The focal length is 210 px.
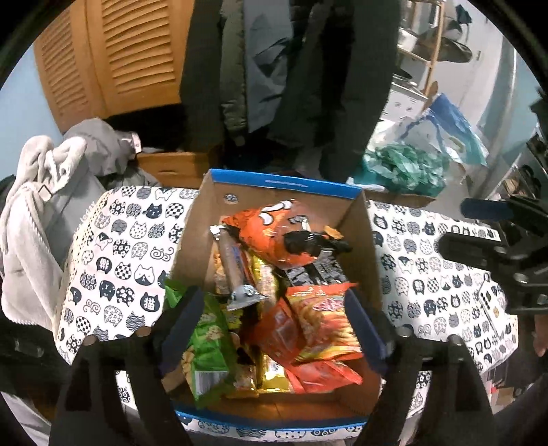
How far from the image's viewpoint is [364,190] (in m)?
0.52

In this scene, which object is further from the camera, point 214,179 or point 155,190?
point 155,190

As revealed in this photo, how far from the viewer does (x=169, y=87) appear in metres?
0.46

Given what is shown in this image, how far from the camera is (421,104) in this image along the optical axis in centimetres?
53.0

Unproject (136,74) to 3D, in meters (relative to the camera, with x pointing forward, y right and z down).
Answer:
(0.404, -0.418, -0.481)

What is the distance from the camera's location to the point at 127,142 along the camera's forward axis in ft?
1.90

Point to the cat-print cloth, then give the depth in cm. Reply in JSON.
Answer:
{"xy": [120, 261], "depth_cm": 31.8}

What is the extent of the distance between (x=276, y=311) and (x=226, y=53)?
51.0 cm

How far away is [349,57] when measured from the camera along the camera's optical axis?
31.1 centimetres

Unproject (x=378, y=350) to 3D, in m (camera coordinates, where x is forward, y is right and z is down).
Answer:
(0.068, 0.043, 0.048)

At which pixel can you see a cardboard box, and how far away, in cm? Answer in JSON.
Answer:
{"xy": [368, 237], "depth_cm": 25.1}

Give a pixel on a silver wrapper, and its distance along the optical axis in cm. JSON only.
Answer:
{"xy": [236, 274], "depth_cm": 24.9}

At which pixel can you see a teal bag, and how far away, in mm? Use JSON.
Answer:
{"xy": [404, 168], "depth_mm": 433}

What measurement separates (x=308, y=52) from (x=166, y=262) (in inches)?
21.92

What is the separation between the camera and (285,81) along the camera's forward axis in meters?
0.46

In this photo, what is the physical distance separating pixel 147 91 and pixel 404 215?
2.607 ft

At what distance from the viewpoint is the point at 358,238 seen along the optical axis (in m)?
0.28

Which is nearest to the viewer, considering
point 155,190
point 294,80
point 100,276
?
point 100,276

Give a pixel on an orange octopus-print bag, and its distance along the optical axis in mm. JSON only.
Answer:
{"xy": [271, 233], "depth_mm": 252}

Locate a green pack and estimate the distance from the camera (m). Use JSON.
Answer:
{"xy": [206, 347], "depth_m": 0.168}

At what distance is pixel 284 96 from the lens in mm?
477

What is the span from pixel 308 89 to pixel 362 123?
0.18 metres

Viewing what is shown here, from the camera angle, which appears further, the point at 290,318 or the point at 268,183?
the point at 268,183
